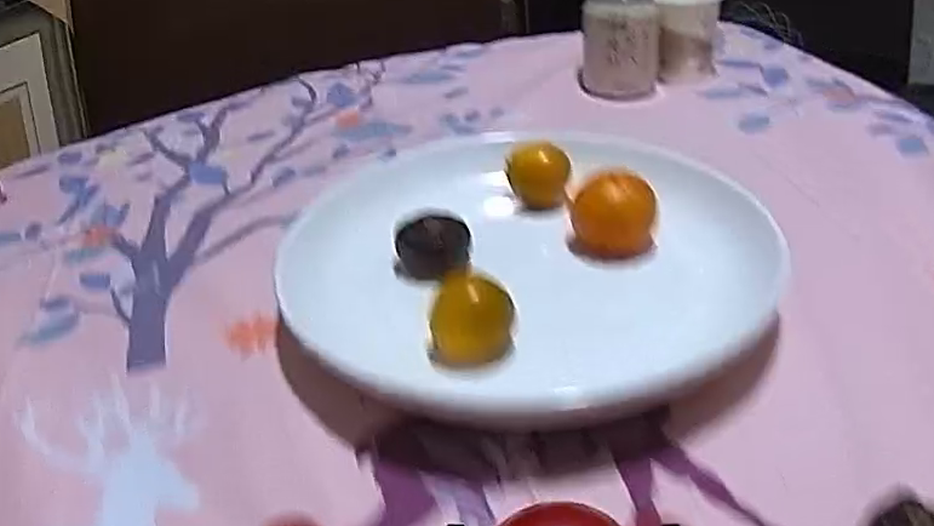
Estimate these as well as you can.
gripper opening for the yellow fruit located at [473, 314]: 3.6cm
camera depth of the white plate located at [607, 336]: 35.3cm
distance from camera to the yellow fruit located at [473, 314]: 31.7cm
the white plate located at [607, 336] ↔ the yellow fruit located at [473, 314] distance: 7.0cm
